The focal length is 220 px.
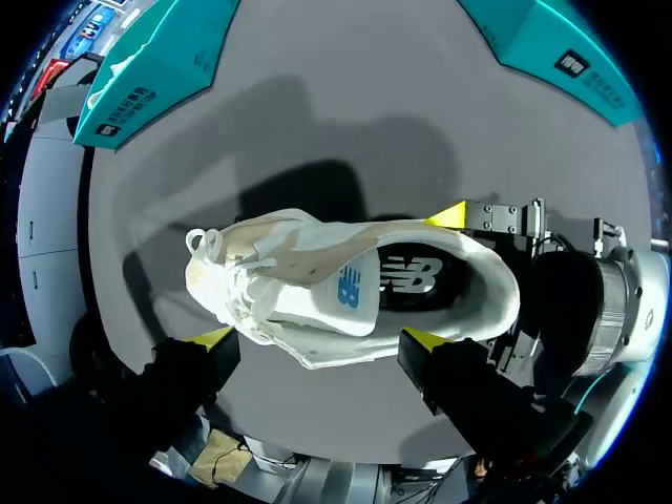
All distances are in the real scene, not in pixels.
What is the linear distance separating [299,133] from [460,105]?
180mm

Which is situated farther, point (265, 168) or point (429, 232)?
point (265, 168)

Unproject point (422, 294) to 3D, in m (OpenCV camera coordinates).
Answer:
(0.074, 0.034, 0.162)

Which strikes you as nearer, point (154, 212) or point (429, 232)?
point (429, 232)

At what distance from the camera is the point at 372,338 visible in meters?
0.13

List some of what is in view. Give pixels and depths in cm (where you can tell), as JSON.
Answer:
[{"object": "shoe", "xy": [315, 278]}, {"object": "tongue", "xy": [348, 289], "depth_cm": 12.8}]

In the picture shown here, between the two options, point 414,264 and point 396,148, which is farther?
point 396,148

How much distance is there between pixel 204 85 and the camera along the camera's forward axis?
224 millimetres

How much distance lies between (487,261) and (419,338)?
0.205 feet

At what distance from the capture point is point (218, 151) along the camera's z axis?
23.7cm

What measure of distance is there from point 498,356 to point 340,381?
17.9 centimetres

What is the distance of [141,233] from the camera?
29.3 cm

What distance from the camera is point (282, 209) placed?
0.739 feet

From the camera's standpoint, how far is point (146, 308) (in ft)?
1.03

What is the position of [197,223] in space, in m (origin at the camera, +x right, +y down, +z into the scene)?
(-0.172, -0.037, 0.255)

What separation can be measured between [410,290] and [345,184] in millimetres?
115

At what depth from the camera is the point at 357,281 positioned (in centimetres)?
13.0

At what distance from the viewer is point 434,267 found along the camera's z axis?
0.516ft
